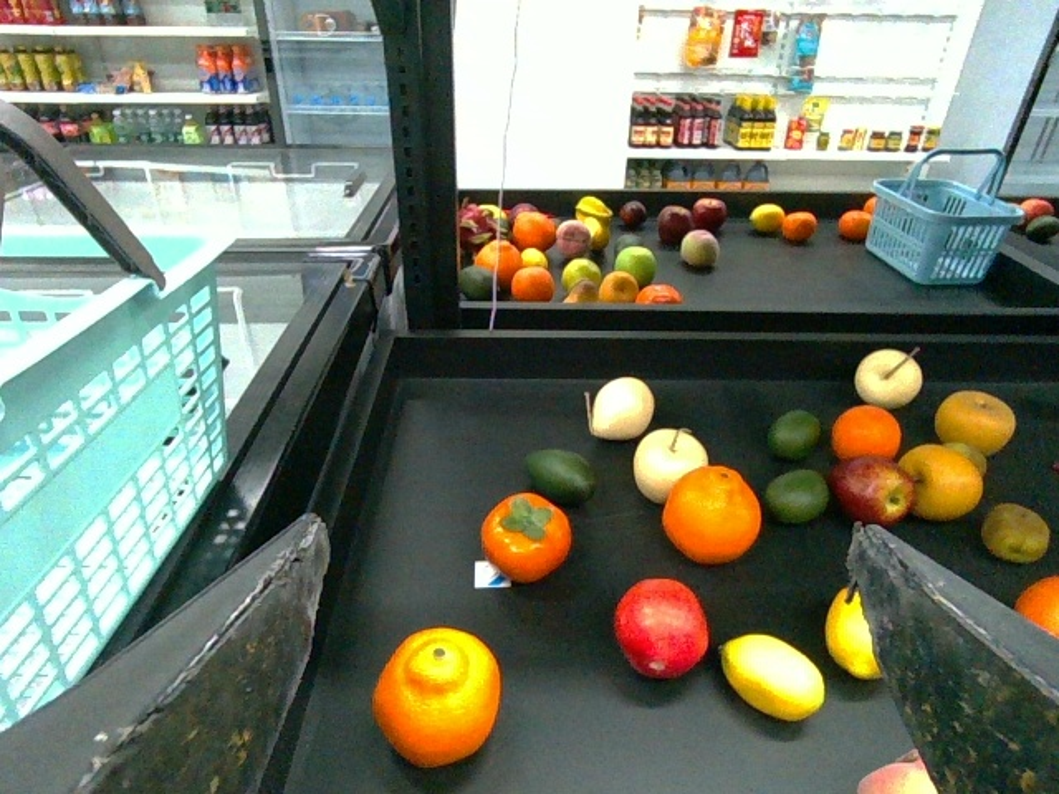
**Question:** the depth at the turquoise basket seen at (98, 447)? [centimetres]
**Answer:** around 36.1 cm

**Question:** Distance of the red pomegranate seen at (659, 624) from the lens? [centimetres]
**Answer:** around 54.2 cm

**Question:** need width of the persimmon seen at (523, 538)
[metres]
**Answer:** around 0.088 m

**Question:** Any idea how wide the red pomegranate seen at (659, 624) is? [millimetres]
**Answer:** around 79 mm

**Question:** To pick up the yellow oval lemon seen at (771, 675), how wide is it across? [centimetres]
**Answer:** around 6.0 cm

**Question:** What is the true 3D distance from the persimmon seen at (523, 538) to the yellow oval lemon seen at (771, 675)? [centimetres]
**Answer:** around 24.3 cm

